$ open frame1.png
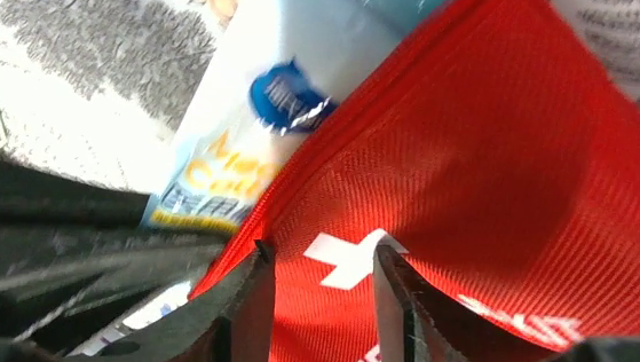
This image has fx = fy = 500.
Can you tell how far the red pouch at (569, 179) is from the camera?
9.8 centimetres
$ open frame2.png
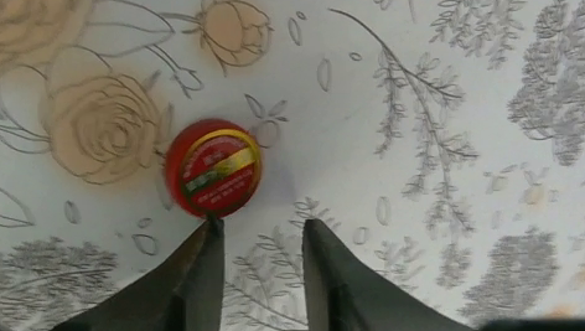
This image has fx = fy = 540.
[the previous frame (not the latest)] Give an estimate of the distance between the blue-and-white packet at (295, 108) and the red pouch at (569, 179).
6.0 centimetres
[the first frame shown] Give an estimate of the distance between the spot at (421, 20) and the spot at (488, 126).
2.6 centimetres
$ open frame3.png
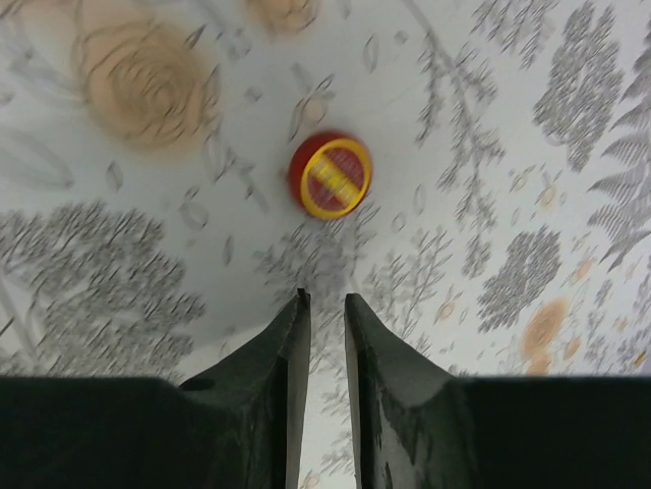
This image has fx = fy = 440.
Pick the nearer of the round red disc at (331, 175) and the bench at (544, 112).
The round red disc
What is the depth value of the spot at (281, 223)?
13.4 centimetres
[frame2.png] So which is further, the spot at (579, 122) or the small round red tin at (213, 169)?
The spot at (579, 122)
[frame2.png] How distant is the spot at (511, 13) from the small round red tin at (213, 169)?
11.7 centimetres
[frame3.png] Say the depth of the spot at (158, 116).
10.4 centimetres
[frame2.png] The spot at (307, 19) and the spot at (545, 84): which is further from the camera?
The spot at (545, 84)
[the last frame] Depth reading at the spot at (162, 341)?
12.9 centimetres
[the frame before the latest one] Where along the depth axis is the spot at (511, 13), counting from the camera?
18.4 centimetres
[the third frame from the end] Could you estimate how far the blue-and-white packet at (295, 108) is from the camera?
11.3 centimetres
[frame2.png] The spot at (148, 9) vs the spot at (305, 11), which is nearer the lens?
The spot at (148, 9)
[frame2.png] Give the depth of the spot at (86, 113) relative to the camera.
12.2 centimetres
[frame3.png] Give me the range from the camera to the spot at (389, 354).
9.1 centimetres
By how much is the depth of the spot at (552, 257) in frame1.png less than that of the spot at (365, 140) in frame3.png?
2.9 centimetres
